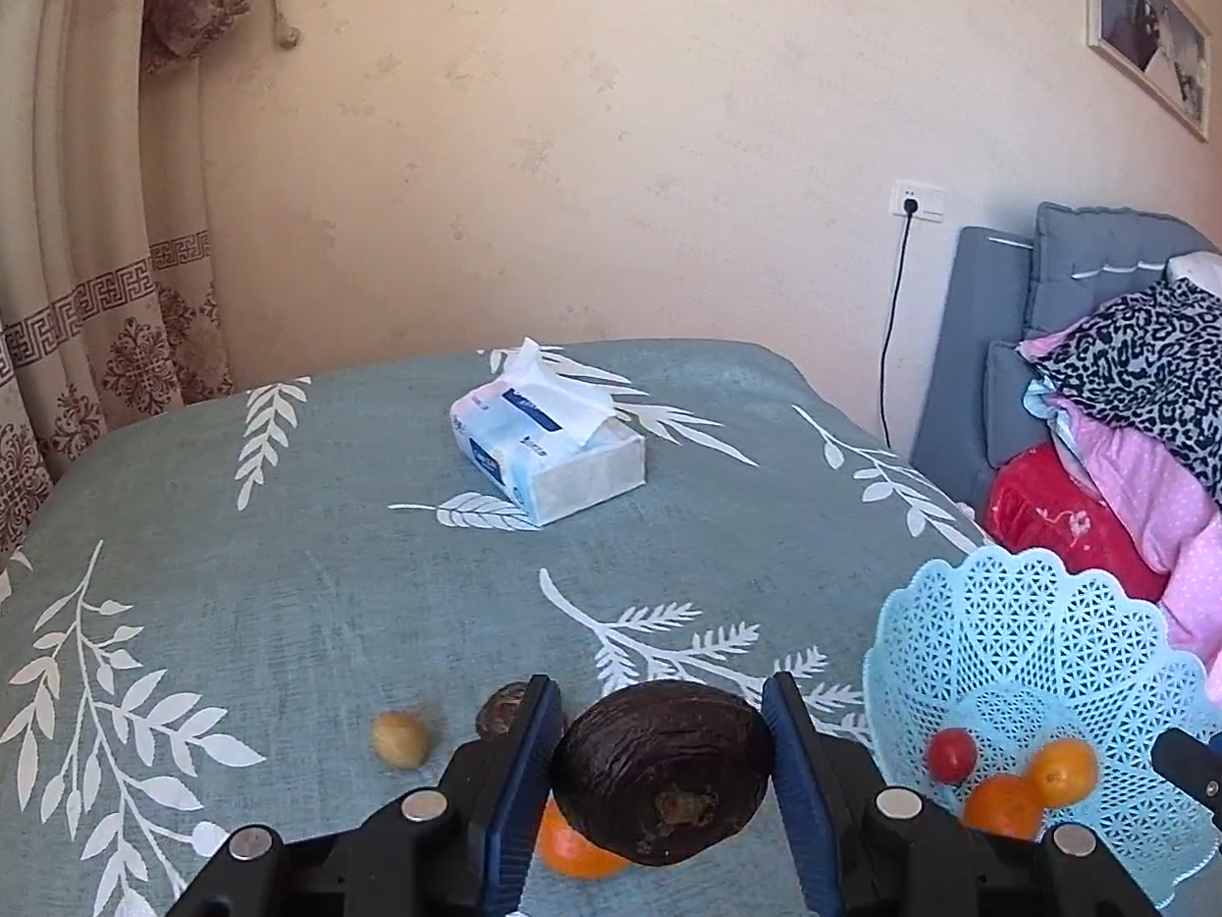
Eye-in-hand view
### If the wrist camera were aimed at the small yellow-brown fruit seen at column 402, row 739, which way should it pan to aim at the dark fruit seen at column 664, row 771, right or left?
Right.

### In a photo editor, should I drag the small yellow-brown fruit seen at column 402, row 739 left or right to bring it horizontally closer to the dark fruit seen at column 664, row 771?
Right.

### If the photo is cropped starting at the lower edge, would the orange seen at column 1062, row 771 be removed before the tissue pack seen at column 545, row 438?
Yes.

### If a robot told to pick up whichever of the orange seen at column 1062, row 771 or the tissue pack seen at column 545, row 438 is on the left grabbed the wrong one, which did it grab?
The orange.

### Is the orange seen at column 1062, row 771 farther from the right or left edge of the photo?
Left.

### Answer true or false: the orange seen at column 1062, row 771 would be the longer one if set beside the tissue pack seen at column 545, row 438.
False.

